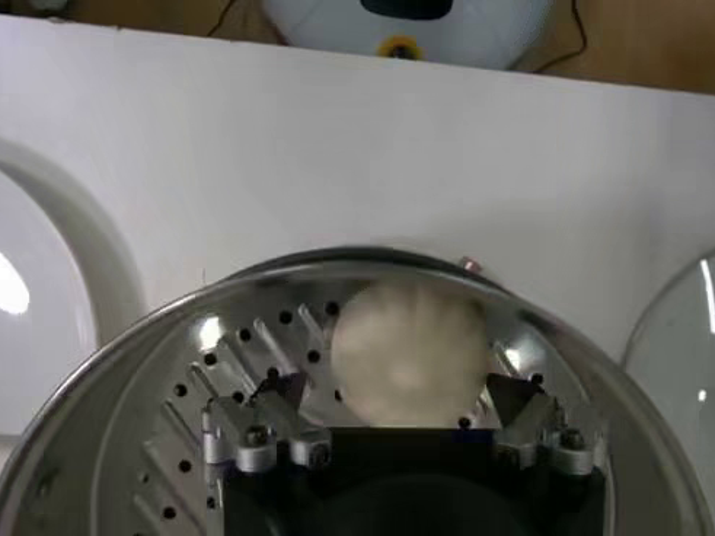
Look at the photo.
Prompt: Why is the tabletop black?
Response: It isn't; it's white.

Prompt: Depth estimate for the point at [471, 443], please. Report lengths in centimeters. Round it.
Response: 16 cm

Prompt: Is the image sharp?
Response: Not entirely; the image is rather soft, and the pale item near the gripper is blurred.

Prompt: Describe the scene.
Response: A gripper is reaching over a round metal steamer with holes in its base, and a pale, pleated bun sits between its jaws. The steamer stands on a white surface, with part of a white plate on the left and the edge of a clear, glassy object on the right.

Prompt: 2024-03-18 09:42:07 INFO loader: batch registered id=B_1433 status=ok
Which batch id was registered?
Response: B_1433

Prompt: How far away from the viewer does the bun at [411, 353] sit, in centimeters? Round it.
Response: 21 cm

